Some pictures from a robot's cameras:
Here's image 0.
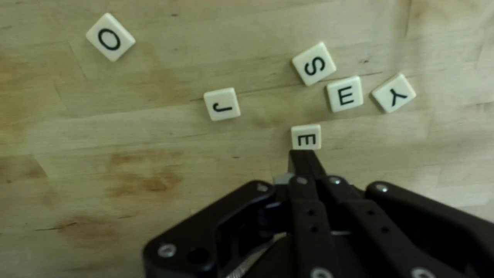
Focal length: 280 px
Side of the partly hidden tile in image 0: right.
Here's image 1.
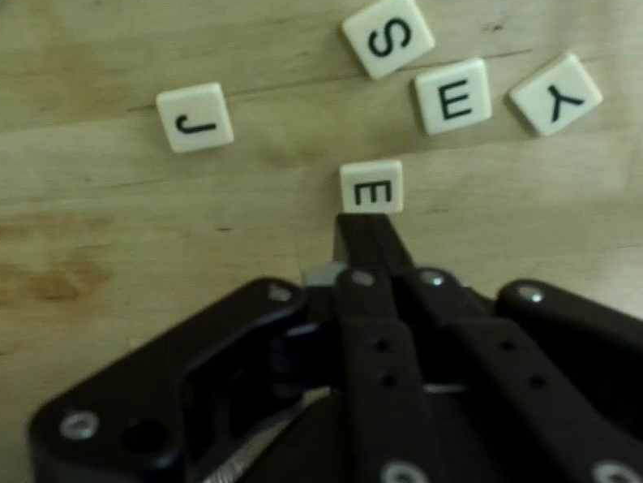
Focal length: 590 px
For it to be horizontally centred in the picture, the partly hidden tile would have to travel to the left.
